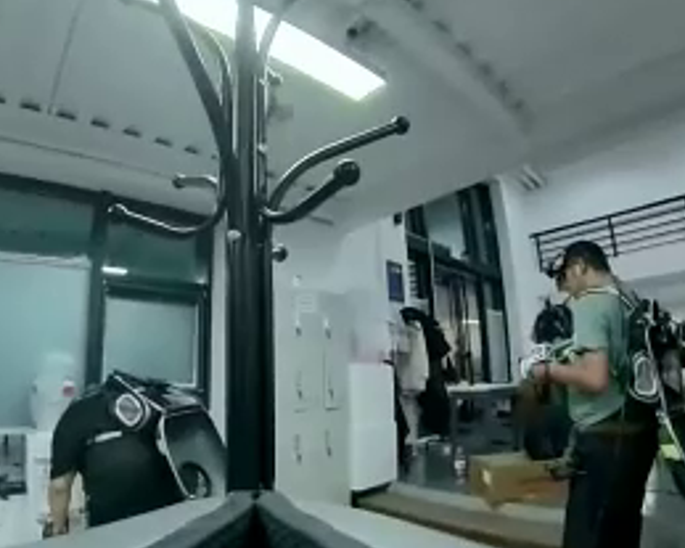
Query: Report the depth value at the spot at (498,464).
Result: About 2.70 m.
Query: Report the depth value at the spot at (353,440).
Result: About 3.09 m.
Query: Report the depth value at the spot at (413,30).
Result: About 1.83 m.
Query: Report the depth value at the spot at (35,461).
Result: About 1.68 m.
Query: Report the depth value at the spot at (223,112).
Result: About 0.36 m.
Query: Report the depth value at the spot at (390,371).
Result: About 3.50 m.
